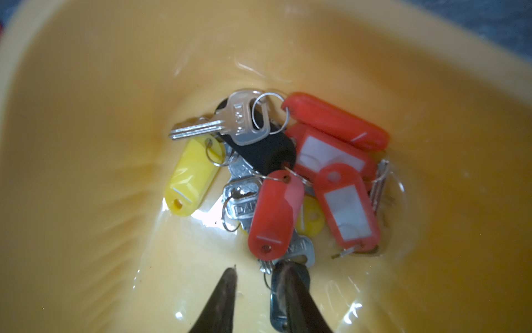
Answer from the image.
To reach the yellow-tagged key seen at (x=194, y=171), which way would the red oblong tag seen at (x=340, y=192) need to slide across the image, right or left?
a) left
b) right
a) left
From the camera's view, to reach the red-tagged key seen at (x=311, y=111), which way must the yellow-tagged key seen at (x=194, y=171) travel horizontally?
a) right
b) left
a) right
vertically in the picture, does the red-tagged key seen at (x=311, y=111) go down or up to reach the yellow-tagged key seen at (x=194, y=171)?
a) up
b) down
b) down
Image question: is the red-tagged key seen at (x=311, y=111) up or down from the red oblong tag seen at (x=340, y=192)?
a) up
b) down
a) up
